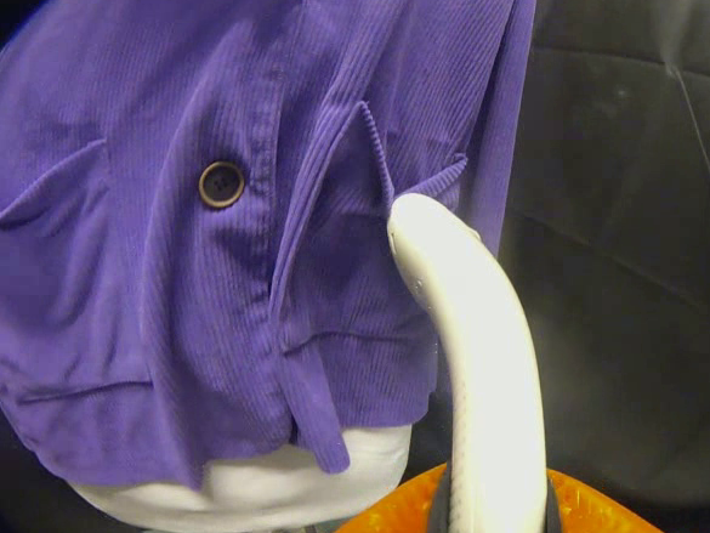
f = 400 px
Q1. Quick check: how far is the spot at pixel (x=666, y=454) from the white form seen at (x=255, y=486) in cm? Roughly is fine. Answer in a sentence.
A1. That's roughly 60 cm.

Q2. Need depth of the white form seen at (x=255, y=486) from the camera. (in cm) Roughly is fine. Answer in a sentence.
A2. It's 19 cm away.

Q3. Need depth of the spot at pixel (x=492, y=339) from the camera. (in cm) Roughly is fine. Tell me briefly.
A3. Approximately 12 cm.

Q4. How distant is the spot at pixel (x=561, y=163) from the spot at pixel (x=346, y=403) in cm? Roughly is fine. Answer in a sentence.
A4. I get 60 cm.

